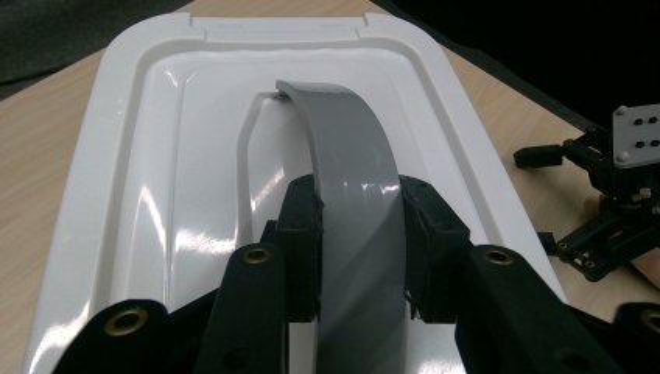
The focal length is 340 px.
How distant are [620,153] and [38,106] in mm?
494

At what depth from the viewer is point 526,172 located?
1.177ft

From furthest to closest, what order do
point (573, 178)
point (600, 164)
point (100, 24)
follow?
point (100, 24) > point (573, 178) > point (600, 164)

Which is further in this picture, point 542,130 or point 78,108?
point 542,130

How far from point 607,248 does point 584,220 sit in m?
0.10

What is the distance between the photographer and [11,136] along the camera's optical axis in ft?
0.99

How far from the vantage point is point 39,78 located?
108.8 centimetres

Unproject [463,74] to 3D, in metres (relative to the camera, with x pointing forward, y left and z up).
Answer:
(0.417, -0.165, 0.140)

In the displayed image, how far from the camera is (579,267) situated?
0.880 feet

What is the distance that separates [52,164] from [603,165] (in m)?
0.48

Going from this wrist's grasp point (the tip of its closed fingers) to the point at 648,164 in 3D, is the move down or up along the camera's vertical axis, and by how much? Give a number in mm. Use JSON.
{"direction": "up", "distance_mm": 24}

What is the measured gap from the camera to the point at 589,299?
0.30m

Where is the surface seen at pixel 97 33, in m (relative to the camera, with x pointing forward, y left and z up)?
(1.213, 0.844, 0.557)

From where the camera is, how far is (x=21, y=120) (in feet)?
1.01

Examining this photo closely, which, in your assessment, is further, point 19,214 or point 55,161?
point 55,161

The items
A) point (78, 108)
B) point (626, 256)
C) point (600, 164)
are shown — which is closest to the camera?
point (626, 256)

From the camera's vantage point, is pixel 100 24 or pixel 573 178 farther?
pixel 100 24

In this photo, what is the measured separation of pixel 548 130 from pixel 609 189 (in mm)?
134

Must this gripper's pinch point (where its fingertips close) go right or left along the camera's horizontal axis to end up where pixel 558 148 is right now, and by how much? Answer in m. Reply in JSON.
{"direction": "right", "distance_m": 0.214}

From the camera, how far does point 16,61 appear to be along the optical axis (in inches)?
43.48

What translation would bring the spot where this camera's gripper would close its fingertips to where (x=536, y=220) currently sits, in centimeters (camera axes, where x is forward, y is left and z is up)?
(21.8, -19.4, -2.5)

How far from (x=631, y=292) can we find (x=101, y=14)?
65.24 inches

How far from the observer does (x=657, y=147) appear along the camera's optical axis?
23.0 cm

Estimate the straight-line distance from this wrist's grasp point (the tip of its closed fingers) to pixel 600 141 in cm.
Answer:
31.4

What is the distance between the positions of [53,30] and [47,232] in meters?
1.33

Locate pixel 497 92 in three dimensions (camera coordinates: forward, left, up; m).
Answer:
(0.410, -0.204, 0.115)

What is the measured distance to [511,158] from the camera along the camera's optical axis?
365mm
